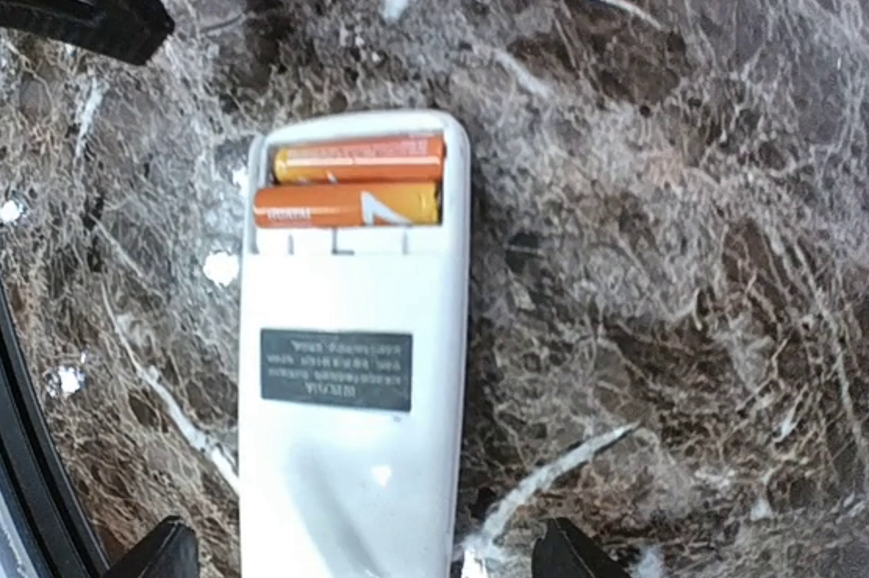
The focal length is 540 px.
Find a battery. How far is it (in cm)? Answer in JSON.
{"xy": [366, 205], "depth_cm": 11.8}
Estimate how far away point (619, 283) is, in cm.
11.2
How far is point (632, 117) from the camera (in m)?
0.112
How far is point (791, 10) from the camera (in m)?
0.095
